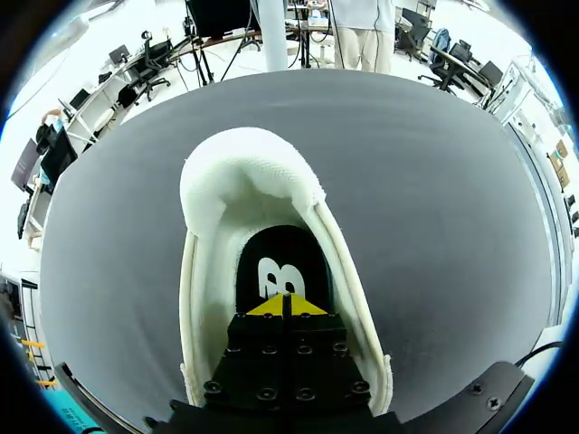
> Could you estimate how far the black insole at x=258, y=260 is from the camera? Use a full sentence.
Along the camera's viewing axis, the black insole at x=258, y=260 is 11.3 centimetres out.
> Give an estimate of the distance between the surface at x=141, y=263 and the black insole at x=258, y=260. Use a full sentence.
A string stretched from the surface at x=141, y=263 to the black insole at x=258, y=260 would measure 14.9 centimetres.
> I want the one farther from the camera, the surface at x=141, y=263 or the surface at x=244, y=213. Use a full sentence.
Of the pair the surface at x=141, y=263 and the surface at x=244, y=213, the one farther out is the surface at x=141, y=263.
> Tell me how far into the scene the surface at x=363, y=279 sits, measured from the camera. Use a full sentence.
The distance from the camera to the surface at x=363, y=279 is 14.4 centimetres.
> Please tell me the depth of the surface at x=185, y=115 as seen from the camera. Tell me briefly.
The depth at the surface at x=185, y=115 is 24.5 centimetres.
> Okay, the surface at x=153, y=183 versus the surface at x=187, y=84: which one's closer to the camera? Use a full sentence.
Comparing how far the surface at x=153, y=183 and the surface at x=187, y=84 are from the camera, the nearer is the surface at x=153, y=183.
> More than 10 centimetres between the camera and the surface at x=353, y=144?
Yep
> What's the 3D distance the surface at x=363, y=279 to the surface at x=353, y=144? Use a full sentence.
The vector from the surface at x=363, y=279 to the surface at x=353, y=144 has a length of 14.7 centimetres.
